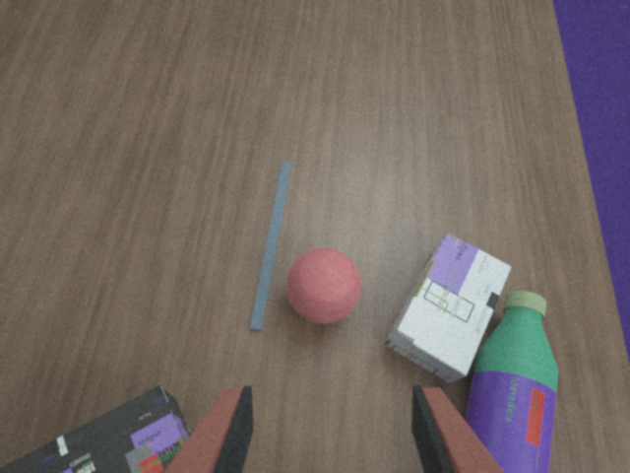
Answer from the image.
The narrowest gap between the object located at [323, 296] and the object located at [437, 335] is 3 cm.
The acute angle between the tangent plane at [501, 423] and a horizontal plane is 32°.
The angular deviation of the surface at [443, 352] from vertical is 90°.
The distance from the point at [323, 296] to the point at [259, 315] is 6 cm.
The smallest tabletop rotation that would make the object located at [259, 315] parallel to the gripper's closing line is 83°.
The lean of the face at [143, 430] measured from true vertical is 90°.
